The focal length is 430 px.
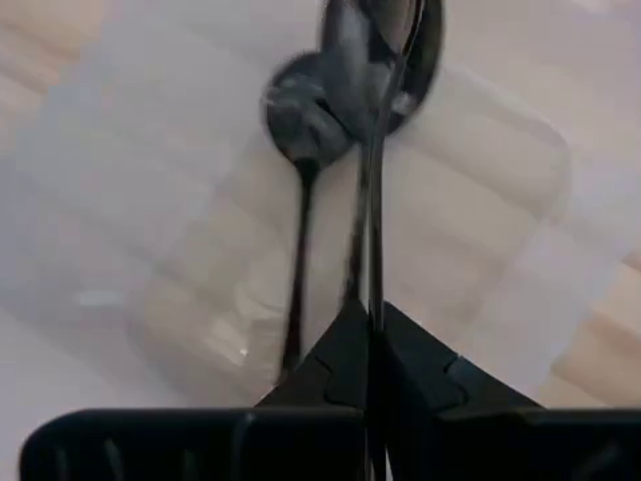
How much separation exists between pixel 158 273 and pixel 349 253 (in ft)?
0.266

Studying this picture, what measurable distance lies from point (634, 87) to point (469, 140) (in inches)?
2.88

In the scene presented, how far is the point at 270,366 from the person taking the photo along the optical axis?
0.570ft

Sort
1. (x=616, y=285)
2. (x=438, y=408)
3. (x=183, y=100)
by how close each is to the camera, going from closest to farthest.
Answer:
(x=438, y=408), (x=616, y=285), (x=183, y=100)

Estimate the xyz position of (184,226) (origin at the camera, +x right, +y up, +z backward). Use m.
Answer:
(-0.058, 0.006, -0.186)

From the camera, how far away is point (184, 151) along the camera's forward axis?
0.191 m

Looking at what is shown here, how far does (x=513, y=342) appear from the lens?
0.546 ft

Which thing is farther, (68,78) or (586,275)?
(68,78)

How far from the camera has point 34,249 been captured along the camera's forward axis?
0.191 meters

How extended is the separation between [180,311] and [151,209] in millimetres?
47

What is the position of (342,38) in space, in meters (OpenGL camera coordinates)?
(0.008, 0.071, -0.152)

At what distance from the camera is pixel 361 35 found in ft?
0.490

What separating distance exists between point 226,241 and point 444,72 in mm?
118

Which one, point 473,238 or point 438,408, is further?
point 473,238

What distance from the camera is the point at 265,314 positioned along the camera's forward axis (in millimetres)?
177

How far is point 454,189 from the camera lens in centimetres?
17.7

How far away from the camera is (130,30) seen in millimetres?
203

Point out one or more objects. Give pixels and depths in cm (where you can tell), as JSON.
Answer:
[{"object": "small clear container", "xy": [510, 175]}, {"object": "dark spoon", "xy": [373, 201], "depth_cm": 17.9}]
